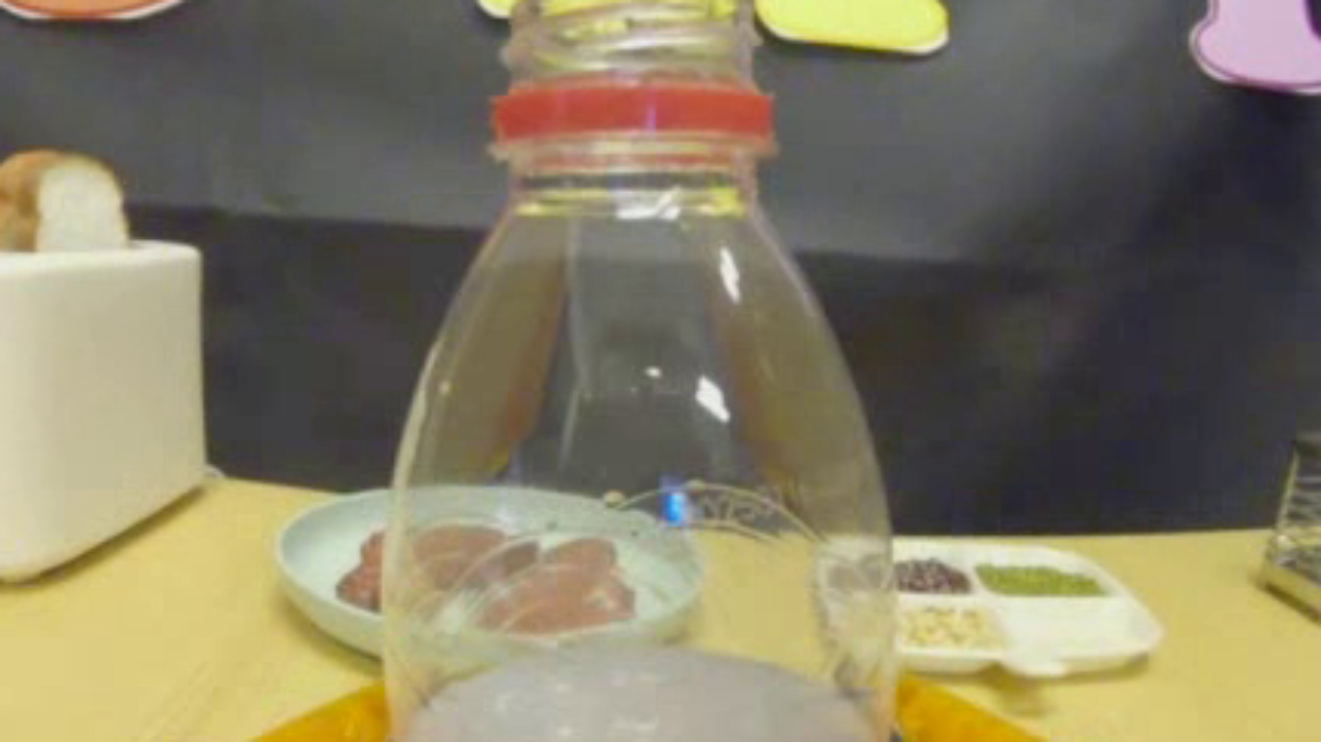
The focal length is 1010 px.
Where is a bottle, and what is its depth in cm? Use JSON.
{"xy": [642, 534], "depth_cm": 9.7}
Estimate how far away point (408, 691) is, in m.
0.104
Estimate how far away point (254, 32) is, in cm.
65.6
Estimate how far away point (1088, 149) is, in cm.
68.9
